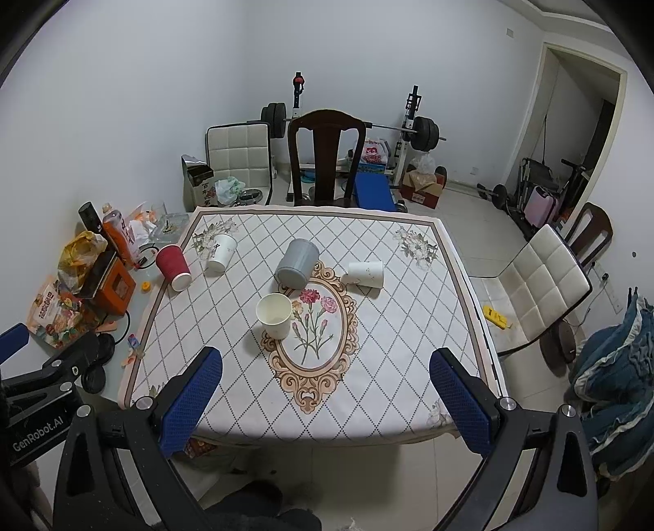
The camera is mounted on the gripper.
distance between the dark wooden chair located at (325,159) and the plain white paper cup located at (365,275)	94.0 centimetres
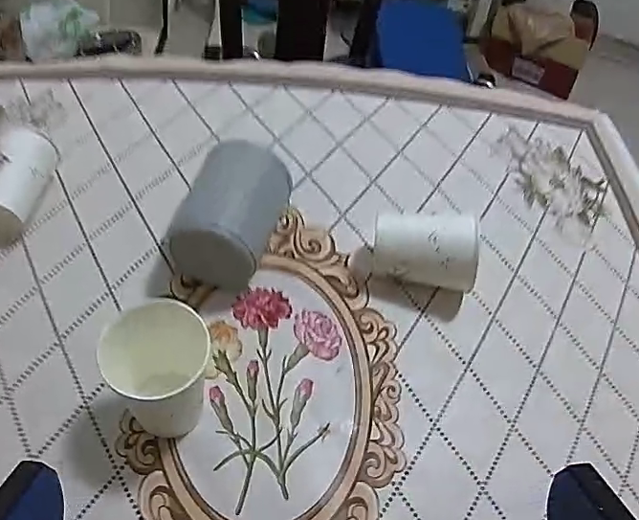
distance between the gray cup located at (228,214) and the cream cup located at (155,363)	12.9 centimetres
